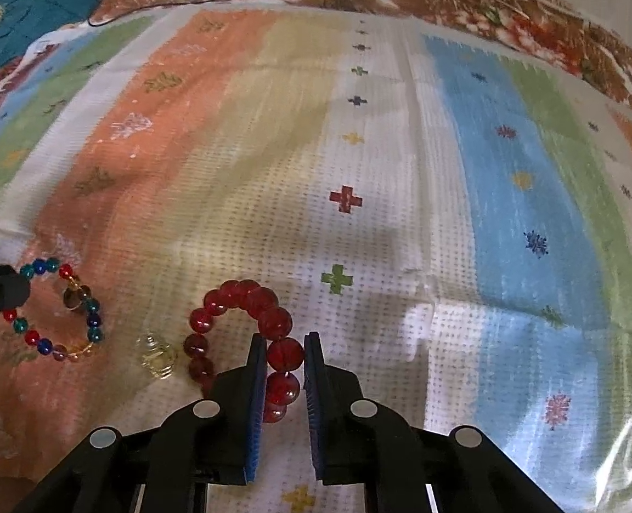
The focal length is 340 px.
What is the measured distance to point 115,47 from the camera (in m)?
0.338

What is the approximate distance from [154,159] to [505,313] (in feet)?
0.867

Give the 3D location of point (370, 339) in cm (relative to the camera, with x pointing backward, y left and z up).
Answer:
(-16.7, -2.8, -4.2)

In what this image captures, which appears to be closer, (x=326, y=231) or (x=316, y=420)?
(x=316, y=420)

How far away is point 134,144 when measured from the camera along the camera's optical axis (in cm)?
23.9

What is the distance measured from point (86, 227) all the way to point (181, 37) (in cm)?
29.3

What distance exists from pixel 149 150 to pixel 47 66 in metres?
0.395

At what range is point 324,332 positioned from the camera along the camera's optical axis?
0.552ft

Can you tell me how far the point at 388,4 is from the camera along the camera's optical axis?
429mm

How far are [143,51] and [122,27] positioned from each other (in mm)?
163

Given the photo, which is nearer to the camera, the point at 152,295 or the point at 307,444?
the point at 307,444

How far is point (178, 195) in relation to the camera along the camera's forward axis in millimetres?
212

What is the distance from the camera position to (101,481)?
0.044 meters

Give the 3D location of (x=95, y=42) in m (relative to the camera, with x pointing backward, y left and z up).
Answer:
(-0.366, 0.338, 0.344)

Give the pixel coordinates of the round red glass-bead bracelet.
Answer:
(248, 323)

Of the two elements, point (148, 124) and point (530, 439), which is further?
point (148, 124)

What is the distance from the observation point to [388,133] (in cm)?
24.8

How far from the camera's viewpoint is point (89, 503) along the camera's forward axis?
0.038m
